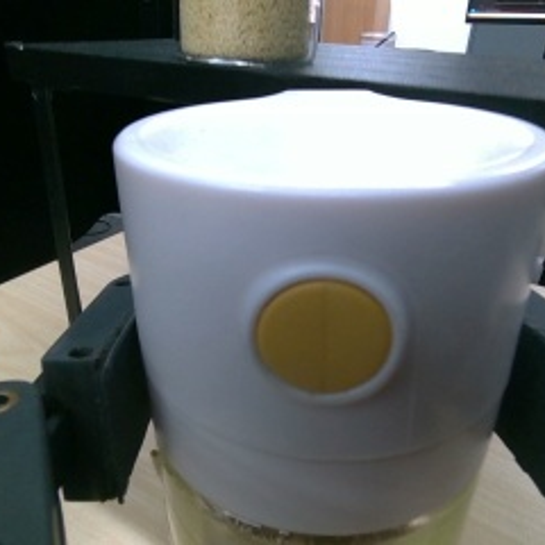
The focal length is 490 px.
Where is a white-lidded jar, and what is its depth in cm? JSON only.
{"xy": [334, 248], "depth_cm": 5.2}
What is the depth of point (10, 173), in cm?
129.3
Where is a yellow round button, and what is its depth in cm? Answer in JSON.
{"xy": [325, 334], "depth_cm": 5.5}
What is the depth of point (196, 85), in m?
0.19
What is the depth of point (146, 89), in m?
0.21
